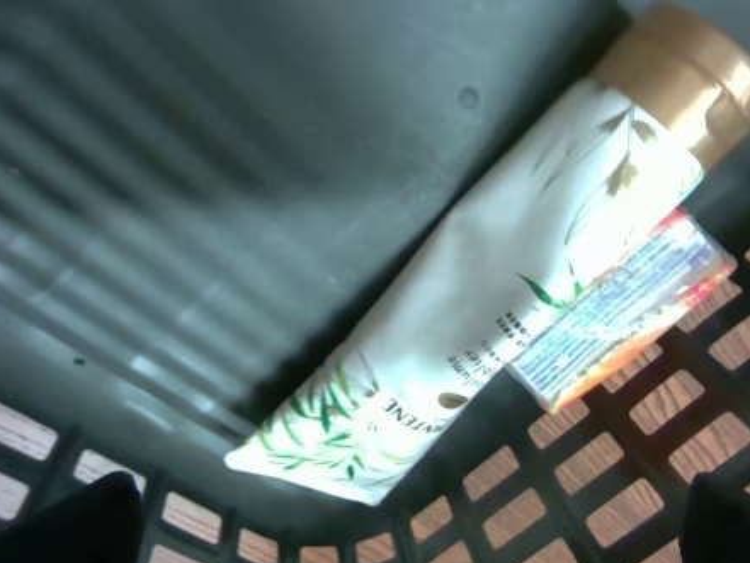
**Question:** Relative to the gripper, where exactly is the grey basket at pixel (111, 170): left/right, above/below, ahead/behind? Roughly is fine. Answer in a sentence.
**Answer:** To touch the grey basket, the robot must shift its gripper 4 inches left, 1 inch up and 4 inches forward.

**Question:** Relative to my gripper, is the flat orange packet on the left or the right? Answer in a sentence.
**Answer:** With the gripper as reference, the flat orange packet sits to the right.

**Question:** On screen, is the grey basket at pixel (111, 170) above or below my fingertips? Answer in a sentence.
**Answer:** In the image, the grey basket at pixel (111, 170) is above the fingertips.

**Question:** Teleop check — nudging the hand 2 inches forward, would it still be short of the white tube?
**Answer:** yes

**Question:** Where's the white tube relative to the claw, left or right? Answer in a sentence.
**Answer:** The lateral correction needed for the white tube is to the right.

